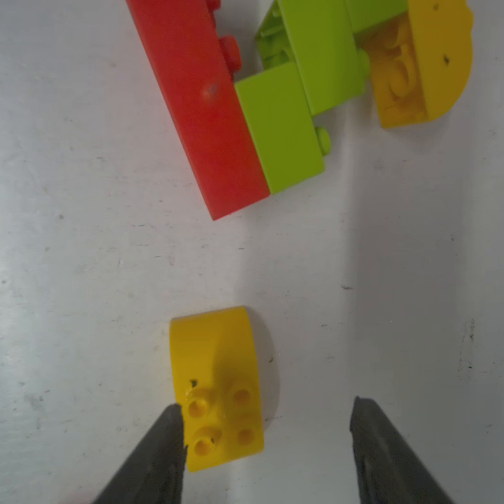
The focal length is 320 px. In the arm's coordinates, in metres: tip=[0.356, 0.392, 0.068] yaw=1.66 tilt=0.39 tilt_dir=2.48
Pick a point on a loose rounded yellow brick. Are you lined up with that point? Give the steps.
Loose rounded yellow brick: pixel (217, 380)
Spot straight below the gripper: (231, 356)
Gap right in the picture ≈ -0.006 m
Gap up in the picture ≈ -0.008 m
Picture right, in the arm's axes = (cos(yaw), sin(yaw)) = (cos(1.66), sin(1.66)) = (-0.089, 0.996)
Picture up, in the arm's axes = (-sin(yaw), cos(yaw)) = (-0.996, -0.089)
Move = gap right * picture right + gap up * picture up = -0.006 * (-0.089, 0.996) + (-0.008) * (-0.996, -0.089) = (0.009, -0.005) m
New position = tip + move = (0.356, 0.392) + (0.009, -0.005) = (0.365, 0.387) m
Distance to move = sqrt(0.009^2 + (-0.005)^2) = 0.010 m
Lined up (within 0.02 m)? 0.010 < 0.02, so yes
